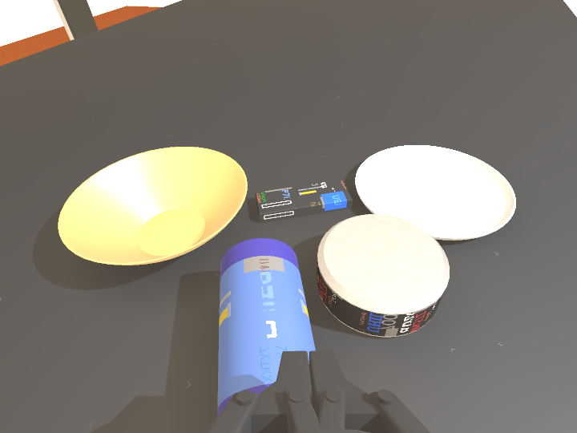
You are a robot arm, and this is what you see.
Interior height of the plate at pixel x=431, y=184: 0.3 in
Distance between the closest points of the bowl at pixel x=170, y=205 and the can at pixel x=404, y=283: 2.5 in
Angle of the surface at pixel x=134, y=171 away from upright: 43°
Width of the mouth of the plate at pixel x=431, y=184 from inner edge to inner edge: 5.3 in
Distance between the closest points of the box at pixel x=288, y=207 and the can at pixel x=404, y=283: 1.7 in
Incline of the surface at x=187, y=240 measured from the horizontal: 1°
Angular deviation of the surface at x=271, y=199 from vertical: 90°
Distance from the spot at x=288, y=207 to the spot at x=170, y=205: 4.4 in
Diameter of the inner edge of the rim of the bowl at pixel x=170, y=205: 5.5 in
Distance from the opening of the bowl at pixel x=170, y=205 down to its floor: 1.6 in
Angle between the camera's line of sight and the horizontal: 42°
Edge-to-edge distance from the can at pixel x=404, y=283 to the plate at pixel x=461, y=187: 0.4 in
